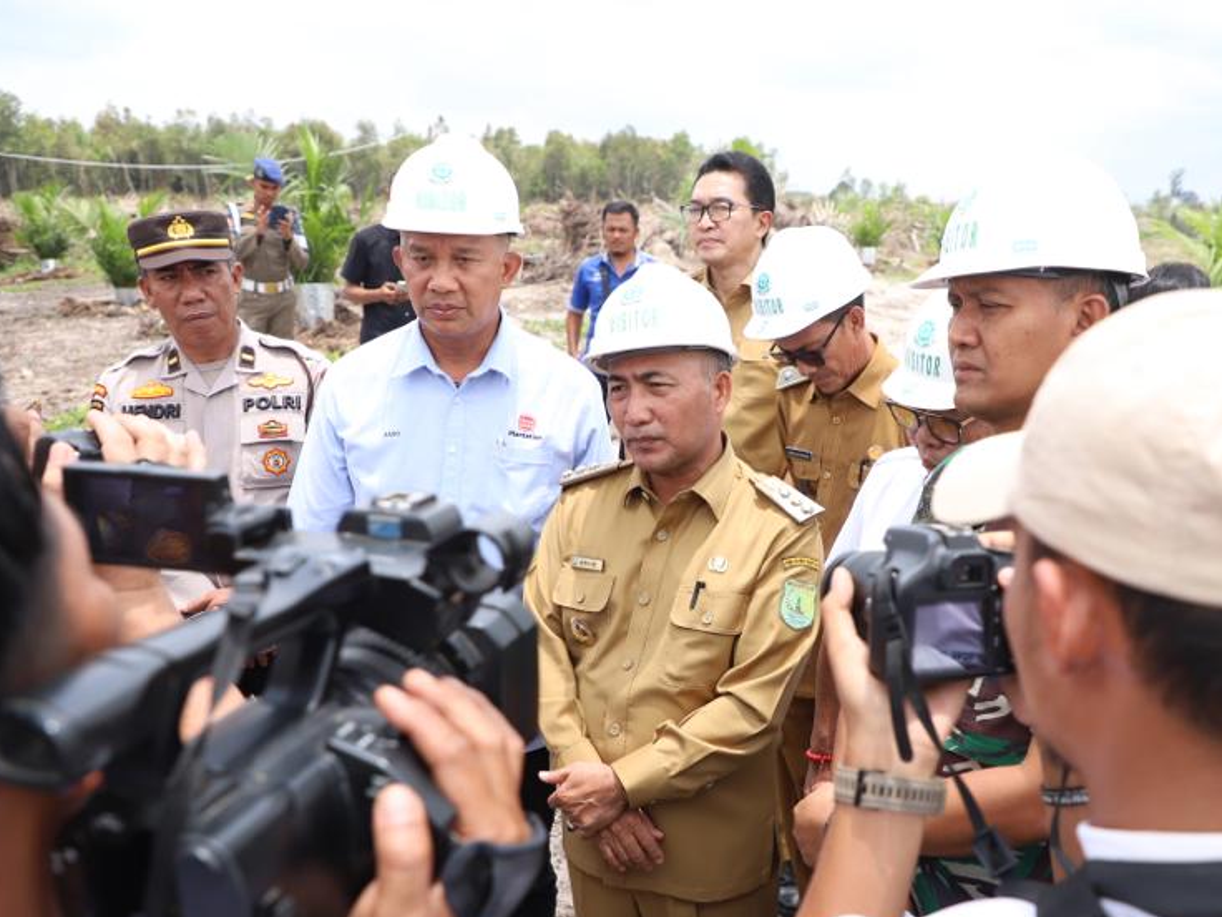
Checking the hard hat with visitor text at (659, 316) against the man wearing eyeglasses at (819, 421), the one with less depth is the hard hat with visitor text.
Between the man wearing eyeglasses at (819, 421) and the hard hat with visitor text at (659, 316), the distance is 0.9 meters.
